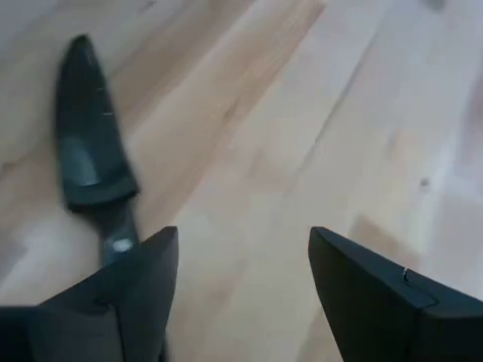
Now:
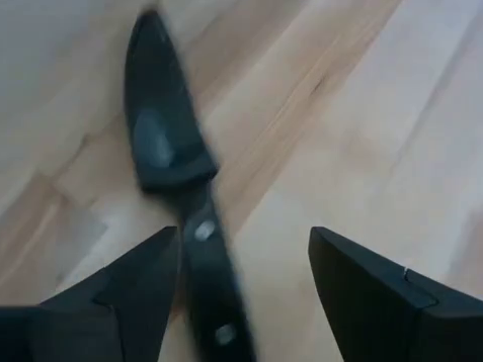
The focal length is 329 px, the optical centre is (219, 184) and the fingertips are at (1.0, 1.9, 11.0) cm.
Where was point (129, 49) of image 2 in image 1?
[59, 73]
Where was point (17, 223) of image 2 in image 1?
out of view
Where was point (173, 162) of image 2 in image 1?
[98, 182]
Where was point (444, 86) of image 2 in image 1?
[340, 107]
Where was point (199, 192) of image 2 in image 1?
[121, 210]
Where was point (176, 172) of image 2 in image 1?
[101, 191]
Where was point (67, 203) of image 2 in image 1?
out of view
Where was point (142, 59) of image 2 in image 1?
[72, 82]
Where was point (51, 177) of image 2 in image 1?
out of view
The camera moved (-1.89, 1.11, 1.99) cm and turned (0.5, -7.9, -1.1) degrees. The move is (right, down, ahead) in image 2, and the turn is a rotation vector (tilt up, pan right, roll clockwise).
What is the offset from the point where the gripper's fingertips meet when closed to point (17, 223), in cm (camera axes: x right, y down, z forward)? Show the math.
Match in image 1: out of view, so can't triangulate
Depth ~ 13.2 cm
Right of the camera = (x - centre x) * depth / focal length = (17 - 219) * 13.2 / 329 = -8.1 cm
Down from the camera = (y - centre y) * depth / focal length = (223 - 184) * 13.2 / 329 = 1.6 cm
Offset = (right, down, depth) - fingertips = (-8.1, 1.6, 13.2) - (1.0, 1.9, 11.0) = (-9.1, -0.3, 2.2) cm
If I closed now, would that point be between the fingertips? no
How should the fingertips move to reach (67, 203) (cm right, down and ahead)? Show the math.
Match in image 1: out of view, so can't triangulate
Depth ~ 13.7 cm
Right of the camera = (x - centre x) * depth / focal length = (67 - 219) * 13.7 / 329 = -6.3 cm
Down from the camera = (y - centre y) * depth / focal length = (203 - 184) * 13.7 / 329 = 0.8 cm
Offset = (right, down, depth) - fingertips = (-6.3, 0.8, 13.7) - (1.0, 1.9, 11.0) = (-7.3, -1.1, 2.7) cm
If I closed now, would that point be between the fingertips? no
